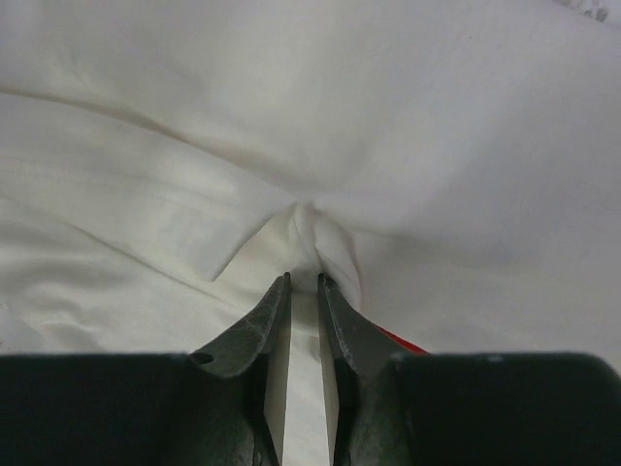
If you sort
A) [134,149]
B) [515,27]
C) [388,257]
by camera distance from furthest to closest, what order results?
[134,149] > [388,257] > [515,27]

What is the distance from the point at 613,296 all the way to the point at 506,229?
4.0cm

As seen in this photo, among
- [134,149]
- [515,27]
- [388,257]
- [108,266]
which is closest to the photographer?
[515,27]

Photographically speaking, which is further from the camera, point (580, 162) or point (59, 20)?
point (59, 20)

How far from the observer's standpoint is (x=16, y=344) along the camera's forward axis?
0.227m

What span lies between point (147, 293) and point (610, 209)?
195 millimetres

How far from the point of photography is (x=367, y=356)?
0.075 meters

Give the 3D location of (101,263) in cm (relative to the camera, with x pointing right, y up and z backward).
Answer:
(-10.8, -1.5, -19.7)

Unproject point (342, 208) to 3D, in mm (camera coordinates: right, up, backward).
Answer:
(13, 10, -145)

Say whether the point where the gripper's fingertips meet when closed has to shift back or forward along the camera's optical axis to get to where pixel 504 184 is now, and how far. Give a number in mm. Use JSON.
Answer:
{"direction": "back", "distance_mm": 21}

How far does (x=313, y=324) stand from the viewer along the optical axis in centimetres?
16.3

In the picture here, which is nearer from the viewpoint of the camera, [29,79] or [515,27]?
[515,27]

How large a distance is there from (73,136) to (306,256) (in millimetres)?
123

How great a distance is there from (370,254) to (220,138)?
7.6cm

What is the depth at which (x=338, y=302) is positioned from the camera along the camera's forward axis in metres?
0.116

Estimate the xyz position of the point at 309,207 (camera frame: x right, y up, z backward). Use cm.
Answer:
(0.0, 1.1, -15.0)

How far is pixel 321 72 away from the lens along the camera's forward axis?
5.26 inches

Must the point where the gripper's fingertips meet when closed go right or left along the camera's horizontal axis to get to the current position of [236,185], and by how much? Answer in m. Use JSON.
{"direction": "left", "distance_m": 0.028}

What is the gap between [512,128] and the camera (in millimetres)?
123

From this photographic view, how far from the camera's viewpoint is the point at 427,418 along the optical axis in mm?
31

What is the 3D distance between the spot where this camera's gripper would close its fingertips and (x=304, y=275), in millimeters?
9

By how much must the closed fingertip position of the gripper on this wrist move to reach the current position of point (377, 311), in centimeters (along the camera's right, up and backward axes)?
(3.0, -1.0, -0.3)

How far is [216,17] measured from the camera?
0.139 m

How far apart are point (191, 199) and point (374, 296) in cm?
8.8

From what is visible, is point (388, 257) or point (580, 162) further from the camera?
point (388, 257)

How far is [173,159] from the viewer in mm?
163

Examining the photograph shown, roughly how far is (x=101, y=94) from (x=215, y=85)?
58 mm
